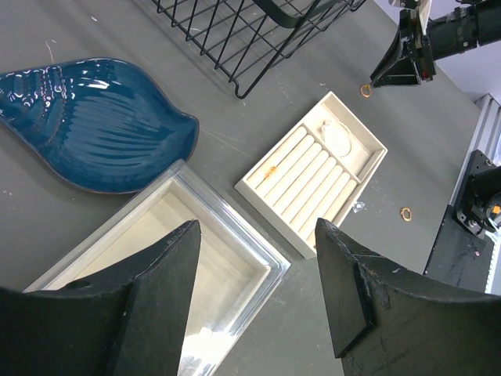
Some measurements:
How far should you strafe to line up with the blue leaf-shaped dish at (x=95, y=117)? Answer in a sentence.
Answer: To be in line with the blue leaf-shaped dish, the fingertips should slide 180 mm left.
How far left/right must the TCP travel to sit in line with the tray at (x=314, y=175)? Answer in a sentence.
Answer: Taken left-right from the claw, the tray at (x=314, y=175) is located 80 mm right.
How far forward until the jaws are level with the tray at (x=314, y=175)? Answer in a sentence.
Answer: Depth-wise, along the approach, the tray at (x=314, y=175) lies in front of the fingers by 209 mm.
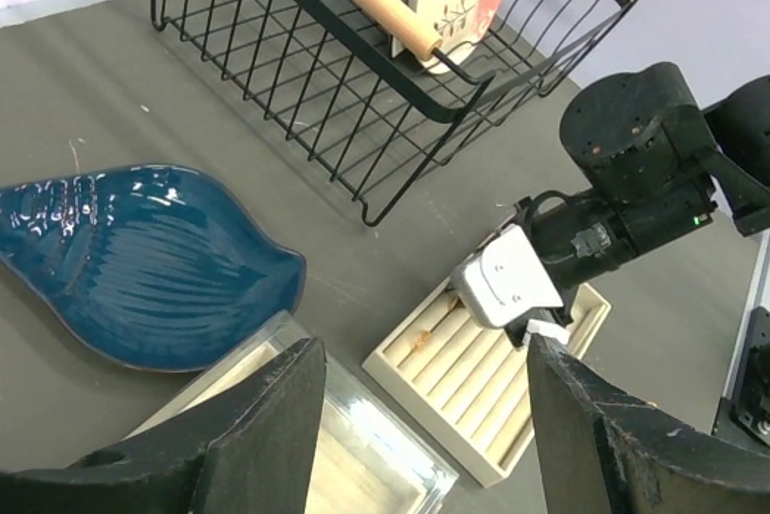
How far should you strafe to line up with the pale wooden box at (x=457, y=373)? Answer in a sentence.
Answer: To be in line with the pale wooden box at (x=457, y=373), the fingertips should slide 27 mm right.
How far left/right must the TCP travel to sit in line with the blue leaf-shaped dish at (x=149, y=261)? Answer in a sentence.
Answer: Taken left-right from the claw, the blue leaf-shaped dish is located 191 mm left.
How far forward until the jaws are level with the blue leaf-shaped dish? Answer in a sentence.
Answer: Depth-wise, along the approach, the blue leaf-shaped dish lies in front of the fingers by 182 mm.
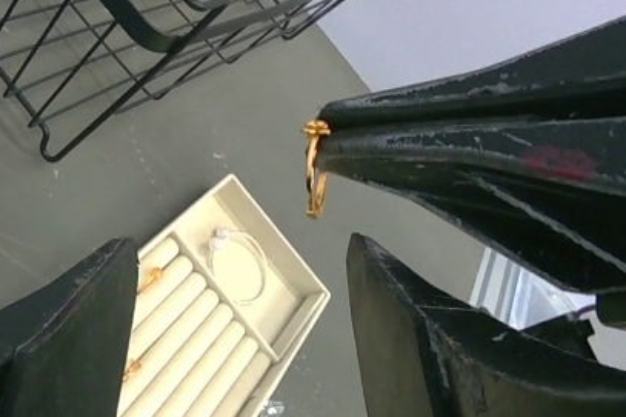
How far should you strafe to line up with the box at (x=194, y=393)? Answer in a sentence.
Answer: To be in line with the box at (x=194, y=393), the fingertips should slide 28 mm left.
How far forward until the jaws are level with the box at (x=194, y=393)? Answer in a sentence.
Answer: Depth-wise, along the approach, the box at (x=194, y=393) lies in front of the fingers by 61 mm.
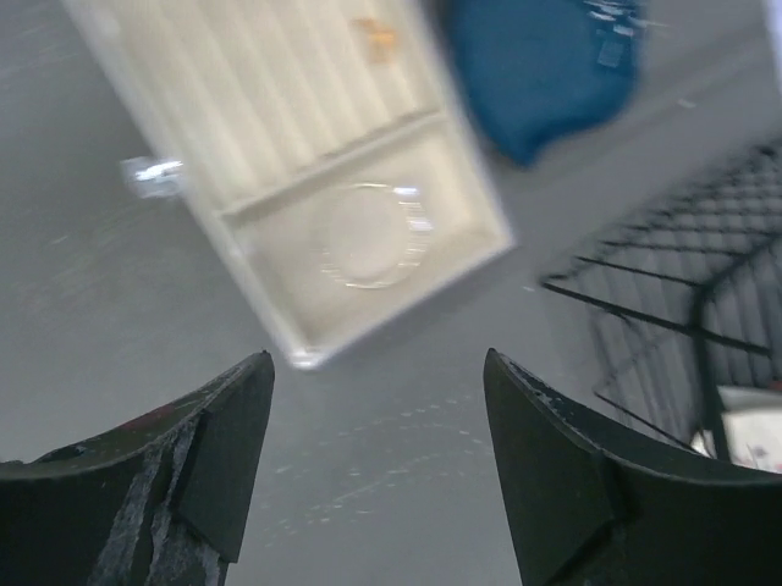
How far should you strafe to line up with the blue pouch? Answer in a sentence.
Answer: To be in line with the blue pouch, the fingertips should slide 121 mm right.
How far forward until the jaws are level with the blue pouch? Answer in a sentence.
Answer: Depth-wise, along the approach, the blue pouch lies in front of the fingers by 279 mm.
